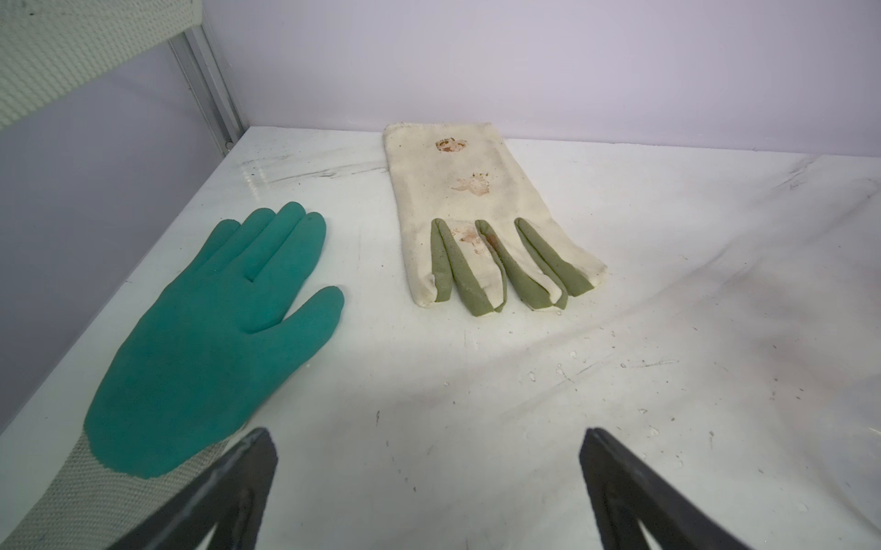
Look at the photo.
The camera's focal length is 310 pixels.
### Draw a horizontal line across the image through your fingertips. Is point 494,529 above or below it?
below

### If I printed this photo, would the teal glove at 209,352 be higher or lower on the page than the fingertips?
higher

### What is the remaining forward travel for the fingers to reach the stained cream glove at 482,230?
approx. 18.6 centimeters

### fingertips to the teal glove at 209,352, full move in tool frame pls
left: 12.9 centimeters, then down: 3.2 centimeters, then forward: 7.8 centimeters

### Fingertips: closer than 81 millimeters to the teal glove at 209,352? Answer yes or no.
no

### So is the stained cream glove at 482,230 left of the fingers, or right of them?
right

